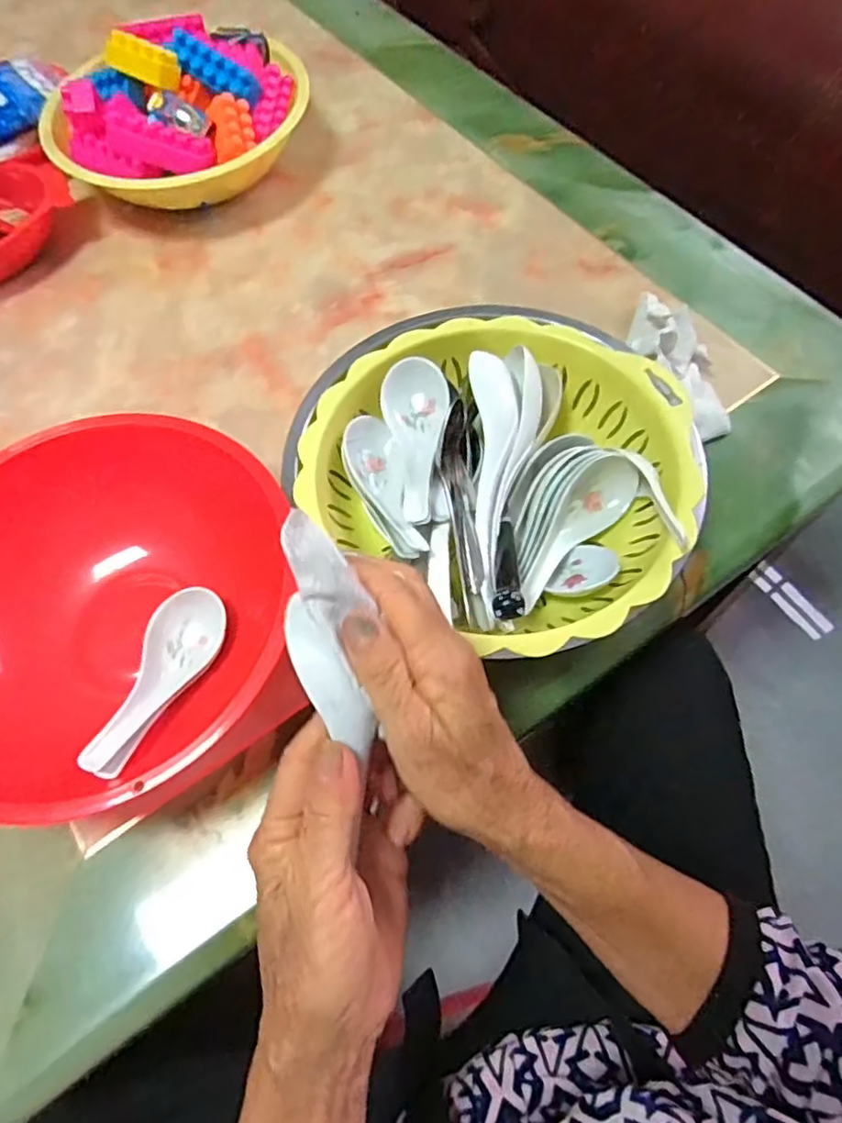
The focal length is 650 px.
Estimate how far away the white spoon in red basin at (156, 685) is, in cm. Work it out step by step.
Edge pixels: (209, 589), (110, 779)
Physical span across the line of sight ≈ 13.3 cm
Span in the image = √((209 - 110)² + (779 - 589)²) = 214 px
Distance = focal length × physical span / span in the image = 650 × 13.3 / 214 = 40.4 cm
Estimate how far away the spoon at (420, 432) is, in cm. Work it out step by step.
Edge pixels: (414, 357), (414, 526)
Physical span across the line of sight ≈ 11.3 cm
Span in the image = 526 - 357 = 169 px
Distance = focal length × physical span / span in the image = 650 × 11.3 / 169 = 43.5 cm
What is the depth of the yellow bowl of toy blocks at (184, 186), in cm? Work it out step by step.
Edge pixels: (37, 131), (309, 105)
Physical span across the line of sight ≈ 26.4 cm
Span in the image = √((309 - 37)² + (131 - 105)²) = 273 px
Distance = focal length × physical span / span in the image = 650 × 26.4 / 273 = 62.9 cm
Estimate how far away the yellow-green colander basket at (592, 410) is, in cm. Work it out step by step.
Edge pixels: (293, 485), (708, 485)
Physical span across the line of sight ≈ 28.4 cm
Span in the image = 708 - 293 = 415 px
Distance = focal length × physical span / span in the image = 650 × 28.4 / 415 = 44.5 cm
